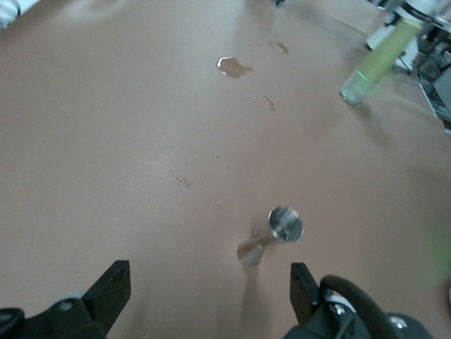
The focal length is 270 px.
Q1. How far across, left or right, is the jigger from the jaws? Measure in cm. Digits only. Count left as positive.
A1. -8.4

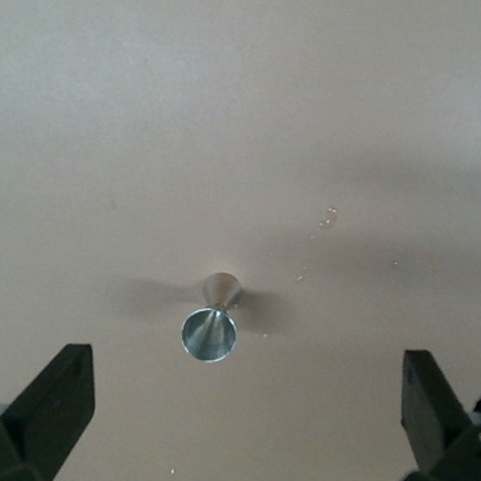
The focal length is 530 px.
Q2. How far across, left or right, is the jigger from the jaws? Measure in cm. Digits only. Positive means left.
A2. 5.3

